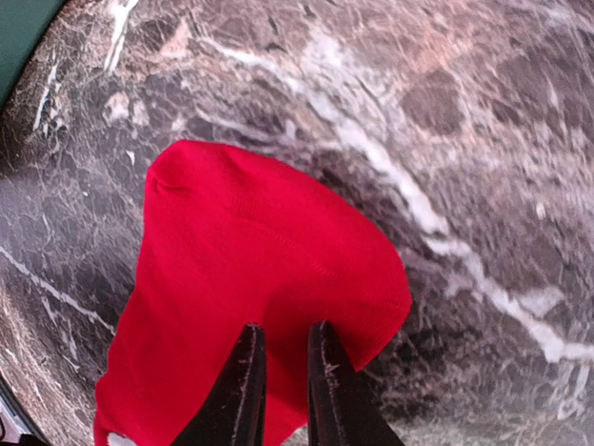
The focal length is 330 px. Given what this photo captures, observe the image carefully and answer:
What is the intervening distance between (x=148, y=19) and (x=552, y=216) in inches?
5.78

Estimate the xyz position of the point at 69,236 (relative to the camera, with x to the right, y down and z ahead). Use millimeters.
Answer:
(-109, 7, 130)

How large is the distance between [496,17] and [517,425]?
11.9 cm

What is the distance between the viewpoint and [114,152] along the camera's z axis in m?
0.11

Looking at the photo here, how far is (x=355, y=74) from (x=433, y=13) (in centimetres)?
2.8

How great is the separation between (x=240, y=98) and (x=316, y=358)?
0.07 m

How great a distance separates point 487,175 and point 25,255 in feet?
0.77

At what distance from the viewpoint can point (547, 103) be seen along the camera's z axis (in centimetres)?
6.3

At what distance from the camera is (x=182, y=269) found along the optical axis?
0.10 metres

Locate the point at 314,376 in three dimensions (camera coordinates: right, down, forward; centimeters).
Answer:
(0.4, 3.1, 6.1)

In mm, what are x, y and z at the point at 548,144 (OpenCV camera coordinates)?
(64, -20, 64)

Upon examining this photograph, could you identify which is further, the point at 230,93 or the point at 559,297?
the point at 230,93

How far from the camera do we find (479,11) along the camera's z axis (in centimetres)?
6.5

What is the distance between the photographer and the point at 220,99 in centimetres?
9.3

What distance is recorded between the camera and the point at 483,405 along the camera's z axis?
0.08m

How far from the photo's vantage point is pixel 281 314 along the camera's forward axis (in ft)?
0.30

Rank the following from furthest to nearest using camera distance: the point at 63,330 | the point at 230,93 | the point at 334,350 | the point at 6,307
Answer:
the point at 6,307 → the point at 63,330 → the point at 230,93 → the point at 334,350

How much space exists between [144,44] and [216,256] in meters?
0.08

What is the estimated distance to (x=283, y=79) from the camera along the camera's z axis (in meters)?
0.09

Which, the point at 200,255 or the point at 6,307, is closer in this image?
the point at 200,255

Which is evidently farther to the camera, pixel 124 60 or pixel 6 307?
pixel 6 307

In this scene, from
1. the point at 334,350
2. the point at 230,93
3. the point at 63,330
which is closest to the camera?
the point at 334,350

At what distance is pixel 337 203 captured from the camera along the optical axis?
8.2 centimetres
